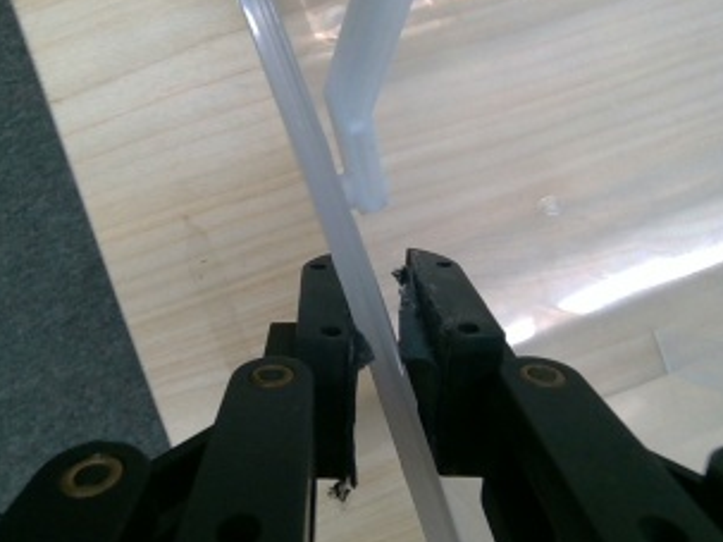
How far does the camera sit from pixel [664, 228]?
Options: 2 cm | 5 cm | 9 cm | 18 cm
18 cm
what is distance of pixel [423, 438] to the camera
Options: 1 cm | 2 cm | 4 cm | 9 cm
9 cm
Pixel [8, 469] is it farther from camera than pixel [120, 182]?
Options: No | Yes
Yes
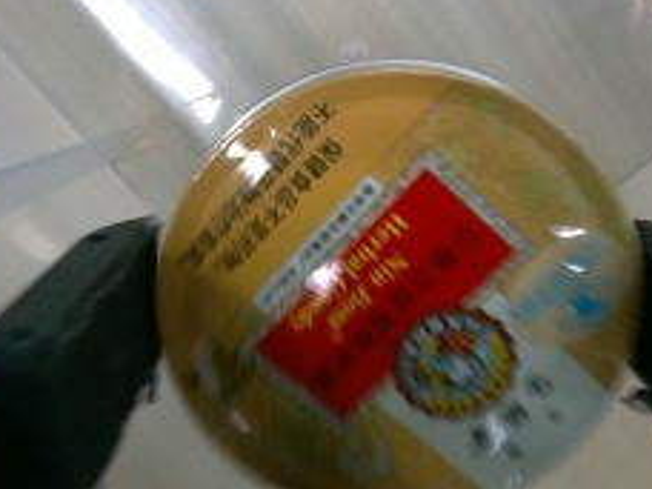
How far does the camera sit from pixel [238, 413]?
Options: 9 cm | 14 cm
9 cm
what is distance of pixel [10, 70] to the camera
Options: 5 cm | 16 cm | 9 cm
16 cm
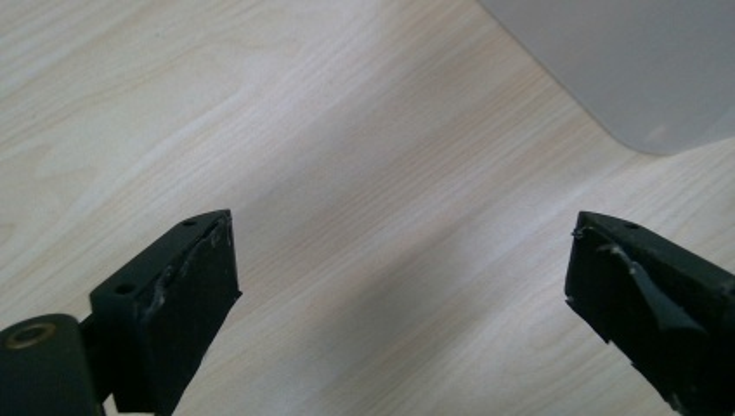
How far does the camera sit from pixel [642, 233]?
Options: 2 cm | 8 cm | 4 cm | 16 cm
8 cm
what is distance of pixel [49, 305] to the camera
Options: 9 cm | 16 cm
16 cm
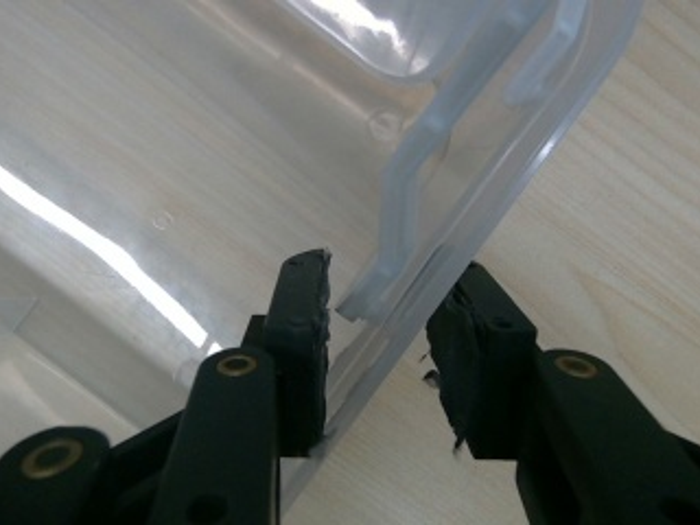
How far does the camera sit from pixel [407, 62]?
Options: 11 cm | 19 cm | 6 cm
19 cm
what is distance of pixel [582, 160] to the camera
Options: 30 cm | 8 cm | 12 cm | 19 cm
19 cm
